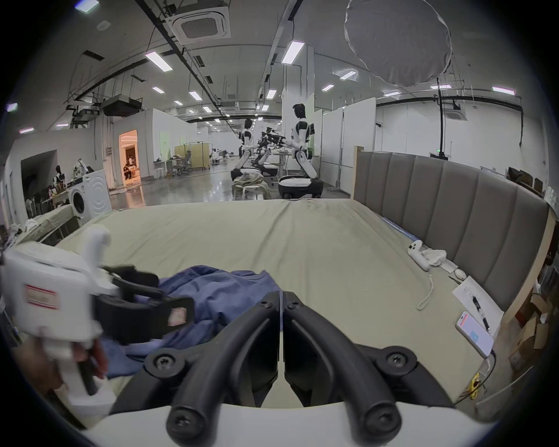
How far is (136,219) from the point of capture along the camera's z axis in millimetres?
697

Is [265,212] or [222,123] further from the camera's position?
[222,123]

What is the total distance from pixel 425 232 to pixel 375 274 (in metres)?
0.369

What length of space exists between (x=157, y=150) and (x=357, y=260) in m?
7.884

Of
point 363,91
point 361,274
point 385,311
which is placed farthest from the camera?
point 363,91

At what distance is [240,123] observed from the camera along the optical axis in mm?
7050

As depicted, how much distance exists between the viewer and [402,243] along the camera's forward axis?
53.1cm

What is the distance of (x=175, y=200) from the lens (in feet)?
9.412

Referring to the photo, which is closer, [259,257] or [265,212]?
[259,257]

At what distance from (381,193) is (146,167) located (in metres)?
7.938

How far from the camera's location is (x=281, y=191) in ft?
8.477

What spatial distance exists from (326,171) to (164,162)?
254.71 inches

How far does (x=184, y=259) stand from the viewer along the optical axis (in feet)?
1.419

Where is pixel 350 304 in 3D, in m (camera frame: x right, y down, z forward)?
(0.152, 0.174, 0.308)

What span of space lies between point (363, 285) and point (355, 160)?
92.6 cm

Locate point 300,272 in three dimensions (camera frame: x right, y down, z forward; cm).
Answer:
(5.3, 12.4, 41.0)

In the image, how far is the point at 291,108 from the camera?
5.038 meters

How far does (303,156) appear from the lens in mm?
2432

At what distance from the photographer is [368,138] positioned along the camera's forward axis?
2.164 meters

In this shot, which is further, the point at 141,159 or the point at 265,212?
the point at 141,159

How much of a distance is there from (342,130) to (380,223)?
2.953 m

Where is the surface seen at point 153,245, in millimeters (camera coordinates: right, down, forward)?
(-451, 79, 483)

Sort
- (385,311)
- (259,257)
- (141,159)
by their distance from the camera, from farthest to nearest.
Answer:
(141,159) > (259,257) > (385,311)
